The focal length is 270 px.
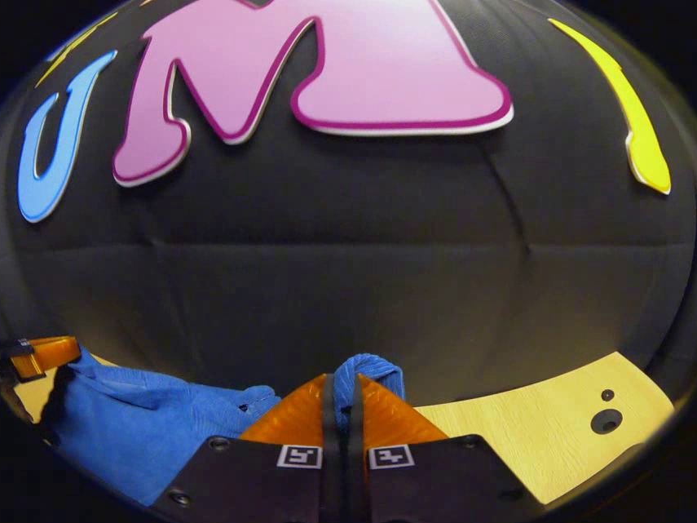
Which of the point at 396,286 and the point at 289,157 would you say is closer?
the point at 289,157

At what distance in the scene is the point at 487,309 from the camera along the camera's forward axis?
201mm

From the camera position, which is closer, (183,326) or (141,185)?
(141,185)

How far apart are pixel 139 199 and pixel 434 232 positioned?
264 mm

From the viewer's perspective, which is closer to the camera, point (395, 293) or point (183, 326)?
point (395, 293)

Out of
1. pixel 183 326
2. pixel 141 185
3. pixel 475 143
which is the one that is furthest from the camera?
pixel 183 326

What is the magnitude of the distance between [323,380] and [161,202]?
0.690 feet

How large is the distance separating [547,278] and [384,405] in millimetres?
194

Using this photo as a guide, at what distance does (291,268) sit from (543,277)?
0.22 meters

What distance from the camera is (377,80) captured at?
13.7 cm

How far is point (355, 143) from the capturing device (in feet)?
0.52

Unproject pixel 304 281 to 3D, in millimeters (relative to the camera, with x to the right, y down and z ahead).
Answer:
(-34, 18, 202)

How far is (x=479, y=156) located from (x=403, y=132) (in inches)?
2.29

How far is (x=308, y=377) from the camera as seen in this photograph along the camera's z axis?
246 mm

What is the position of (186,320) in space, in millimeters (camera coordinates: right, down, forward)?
(-171, 71, 230)

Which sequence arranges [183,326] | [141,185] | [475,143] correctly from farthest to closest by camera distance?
[183,326] → [141,185] → [475,143]

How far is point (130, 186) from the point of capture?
178mm

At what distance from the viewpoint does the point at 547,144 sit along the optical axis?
0.466 ft

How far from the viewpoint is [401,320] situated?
0.686 ft

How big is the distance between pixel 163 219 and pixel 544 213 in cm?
32.7

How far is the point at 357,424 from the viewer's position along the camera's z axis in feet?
0.26

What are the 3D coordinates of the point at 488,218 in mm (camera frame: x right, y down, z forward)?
(104, -36, 171)

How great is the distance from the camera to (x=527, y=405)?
8.38 inches
